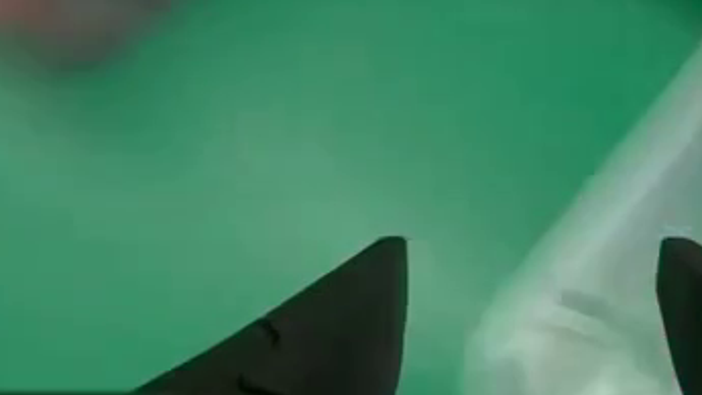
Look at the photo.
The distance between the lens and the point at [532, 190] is 21.9 cm.
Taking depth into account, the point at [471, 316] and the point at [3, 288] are 14.6 cm apart.
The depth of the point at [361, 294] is 8.5 cm.
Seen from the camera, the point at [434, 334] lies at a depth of 20.8 cm.
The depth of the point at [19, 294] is 22.9 cm.
